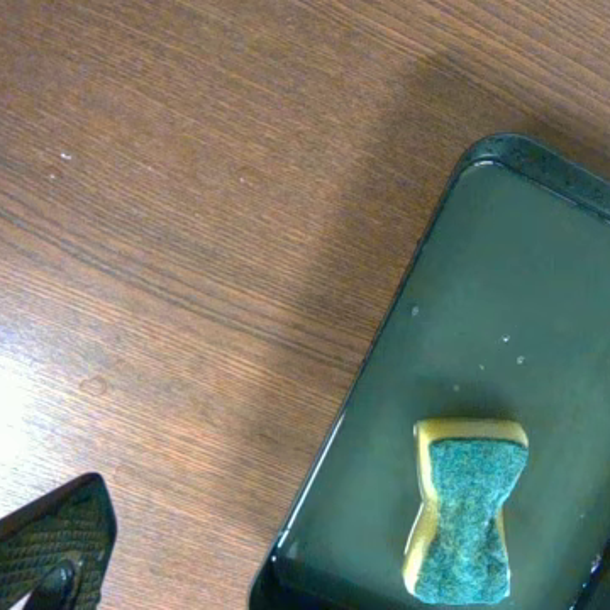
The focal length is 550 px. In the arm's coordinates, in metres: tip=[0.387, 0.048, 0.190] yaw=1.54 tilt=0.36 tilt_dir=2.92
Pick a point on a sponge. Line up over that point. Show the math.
Sponge: at (471, 449)
Where the gripper would land: (361, 329)
Offset right in the image ≈ 0.055 m
Offset up in the image ≈ -0.055 m
Image right, in the arm's axes = (cos(yaw), sin(yaw)) = (cos(1.54), sin(1.54)) = (0.031, 1.000)
Image up, in the arm's axes = (-sin(yaw), cos(yaw)) = (-1.000, 0.031)
Move = offset right × image right + offset up × image up = 0.055 × (0.031, 1.000) + (-0.055) × (-1.000, 0.031) = (0.057, 0.053) m
Target = tip + move = (0.387, 0.048) + (0.057, 0.053) = (0.444, 0.101) m
Distance to move = √(0.057² + 0.053²) = 0.078 m
Lined up already (within 0.02 m)? 0.078 ≥ 0.02, so no
